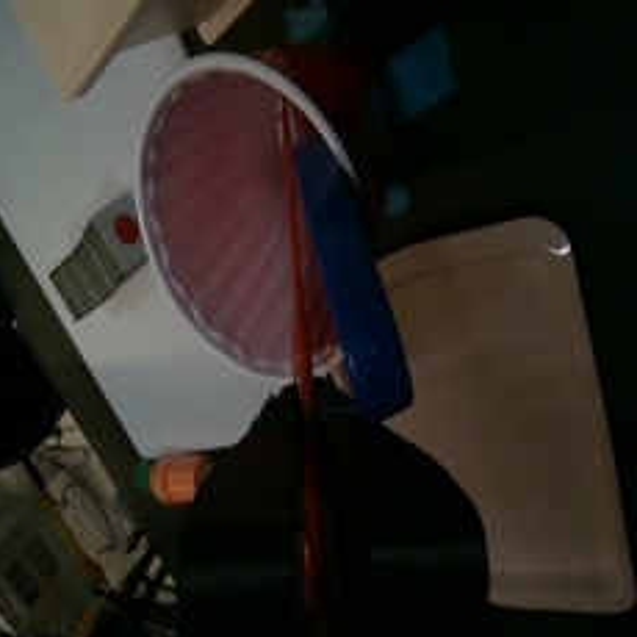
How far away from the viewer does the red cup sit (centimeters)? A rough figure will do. approximately 21 centimetres
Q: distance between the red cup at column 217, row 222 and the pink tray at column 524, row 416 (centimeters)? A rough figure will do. approximately 20 centimetres
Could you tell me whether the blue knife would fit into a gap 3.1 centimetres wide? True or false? true
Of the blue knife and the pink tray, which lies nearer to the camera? the blue knife
